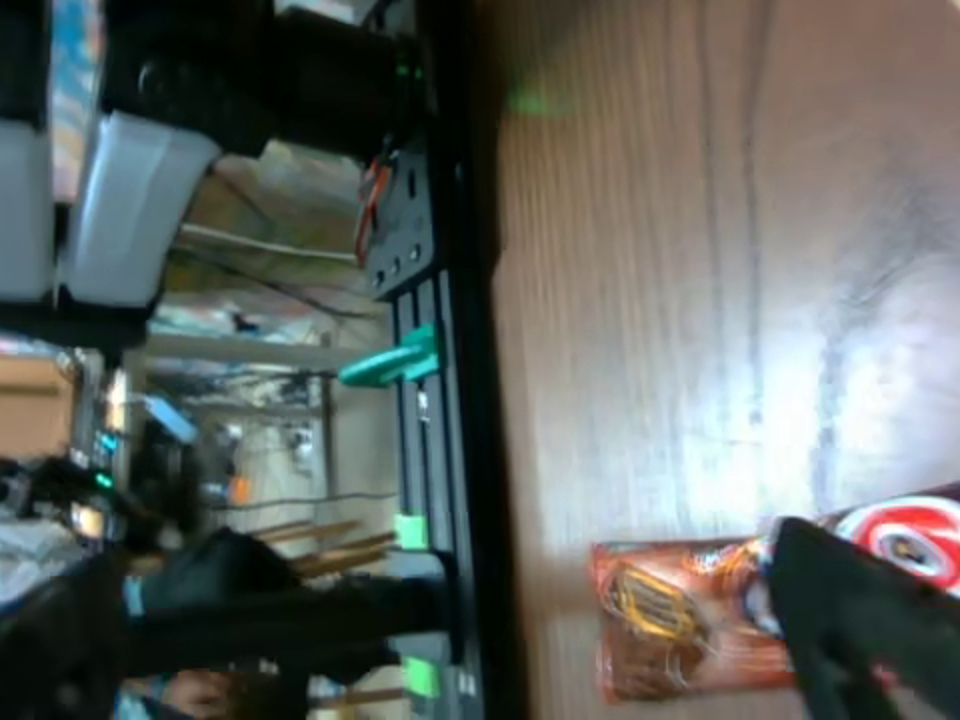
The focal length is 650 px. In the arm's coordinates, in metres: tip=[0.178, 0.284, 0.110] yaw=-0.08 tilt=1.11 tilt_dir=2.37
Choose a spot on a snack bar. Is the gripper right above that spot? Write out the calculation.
Snack bar: pixel (687, 613)
Where the gripper would land: (845, 547)
Offset right in the picture ~ -0.048 m
Offset up in the picture ~ -0.024 m
Picture right, in the arm's axes = (cos(yaw), sin(yaw)) = (cos(-0.08), sin(-0.08)) = (0.997, -0.080)
Picture up, in the arm's axes = (-sin(yaw), cos(yaw)) = (0.080, 0.997)
Move = offset right * picture right + offset up * picture up = -0.048 * (0.997, -0.080) + (-0.024) * (0.080, 0.997) = (-0.050, -0.020) m
New position = tip + move = (0.178, 0.284) + (-0.050, -0.020) = (0.128, 0.264) m
Length of the move = sqrt((-0.050)**2 + (-0.020)**2) = 0.054 m
Lined up (within 0.02 m)? 0.054 >= 0.02, so no
